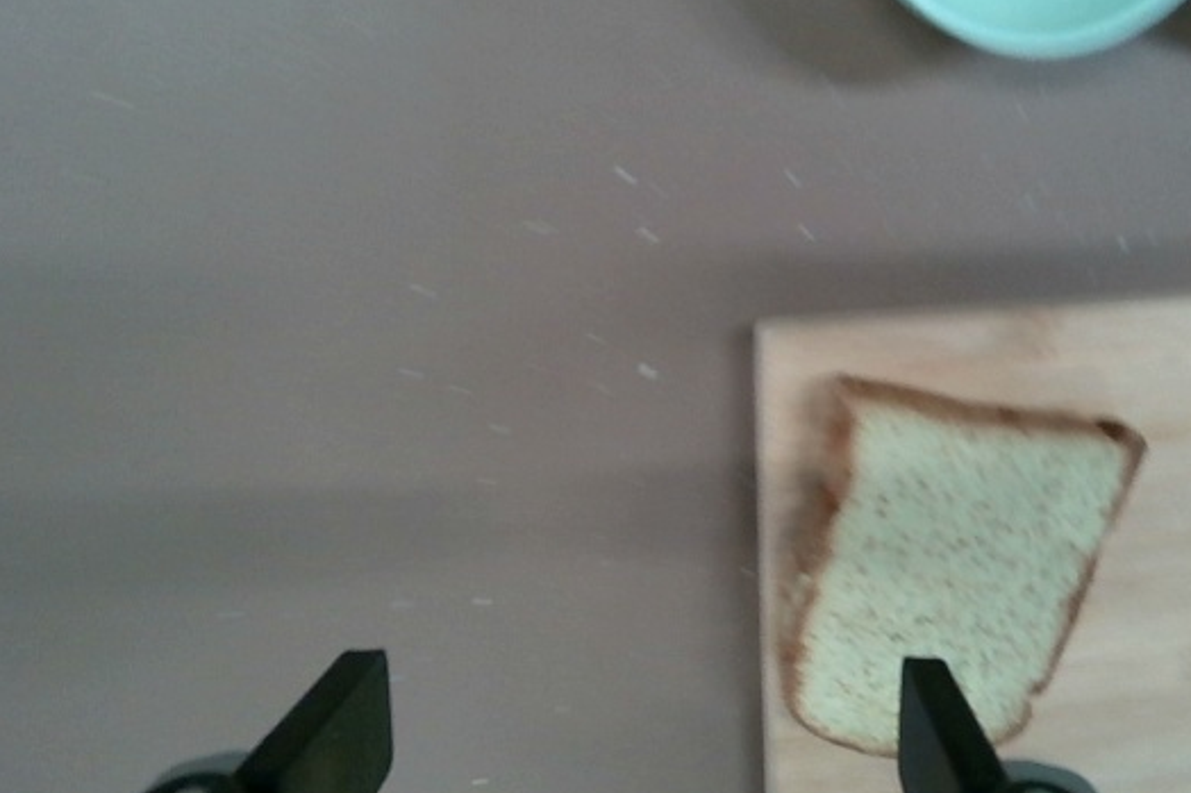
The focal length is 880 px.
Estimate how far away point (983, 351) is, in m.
0.314
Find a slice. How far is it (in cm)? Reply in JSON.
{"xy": [948, 541], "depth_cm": 31.6}
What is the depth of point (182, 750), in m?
0.333
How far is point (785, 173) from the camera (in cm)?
30.0
